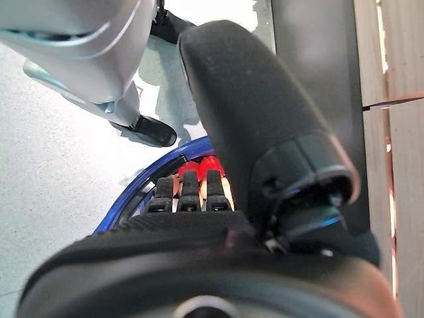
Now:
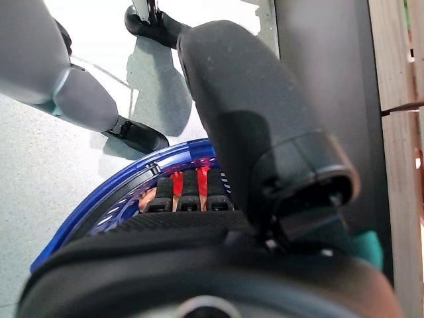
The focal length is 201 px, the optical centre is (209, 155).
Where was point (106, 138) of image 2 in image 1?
[120, 131]
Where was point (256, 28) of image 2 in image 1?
[253, 23]
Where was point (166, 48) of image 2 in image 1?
[171, 44]
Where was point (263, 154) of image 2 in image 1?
on the gripper
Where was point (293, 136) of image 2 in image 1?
on the gripper
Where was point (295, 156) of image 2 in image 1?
on the gripper
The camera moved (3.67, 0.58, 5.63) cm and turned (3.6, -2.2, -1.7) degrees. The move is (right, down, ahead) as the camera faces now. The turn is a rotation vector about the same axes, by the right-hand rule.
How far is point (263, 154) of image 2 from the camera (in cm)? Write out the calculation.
In image 1: it moves with the camera, so can't triangulate
Depth ≈ 5.8 cm
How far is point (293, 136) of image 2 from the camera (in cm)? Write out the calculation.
In image 1: it moves with the camera, so can't triangulate
Depth ≈ 5.7 cm
